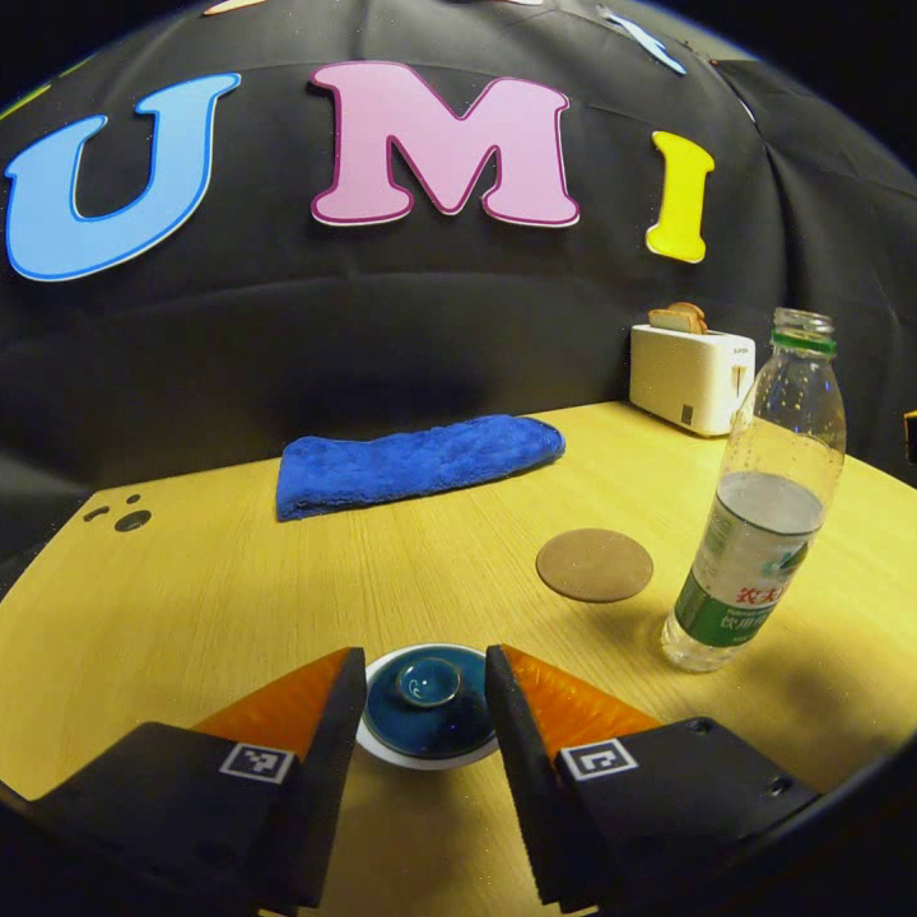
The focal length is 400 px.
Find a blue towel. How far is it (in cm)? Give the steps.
Pixel: (339, 473)
Endpoints: (278, 482), (555, 430)
Apparent size = √((555 - 278)² + (482 - 430)²) = 282 px
Real size ≈ 34.0 cm
Distance = focal length · real size / apparent size = 400 · 34.0 / 282 = 48.2 cm
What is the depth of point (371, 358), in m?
0.497
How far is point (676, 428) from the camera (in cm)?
52.5
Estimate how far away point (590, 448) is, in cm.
48.8
